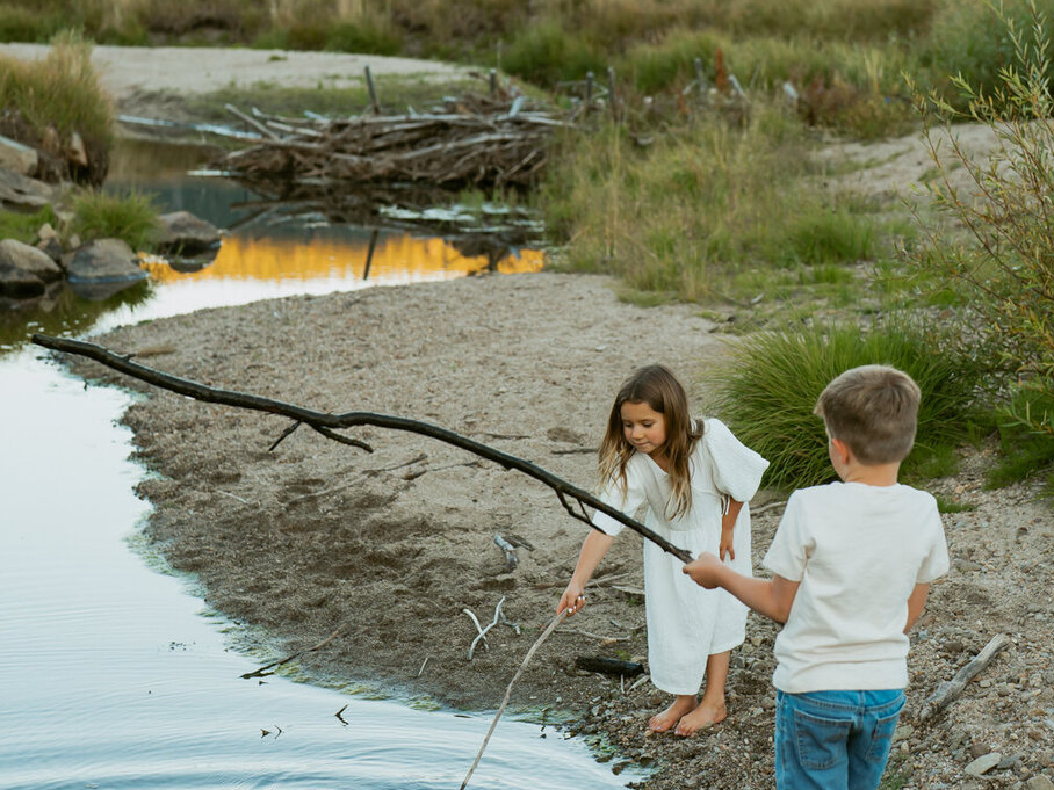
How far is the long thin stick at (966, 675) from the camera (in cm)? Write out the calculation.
Edges: (1001, 634), (920, 721)
True size ~ 37.1 cm
Size in pixels = sqrt((1001 - 920)**2 + (721 - 634)**2) = 119 px
Focal length ~ 1650 px
Depth = focal length * true size / size in pixels = 1650 * 37.1 / 119 = 514.4 cm
